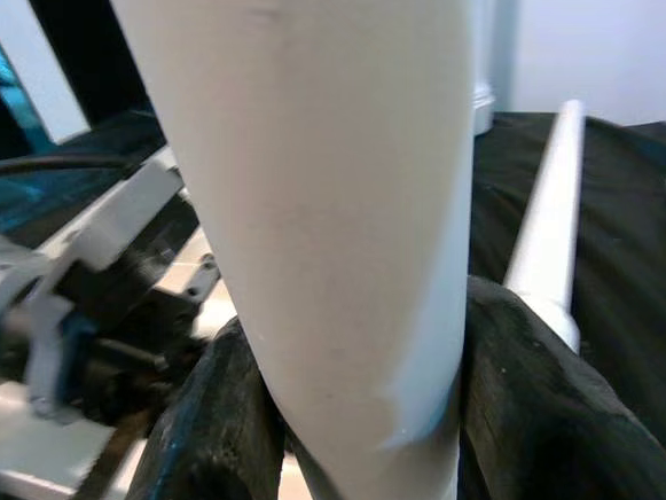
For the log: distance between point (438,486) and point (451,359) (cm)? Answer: 2.9 centimetres
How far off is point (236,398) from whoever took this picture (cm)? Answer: 6.3 centimetres
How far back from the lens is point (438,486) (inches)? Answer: 3.1 inches
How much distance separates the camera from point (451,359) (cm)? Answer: 6.5 centimetres
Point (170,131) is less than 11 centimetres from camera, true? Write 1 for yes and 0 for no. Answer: 1
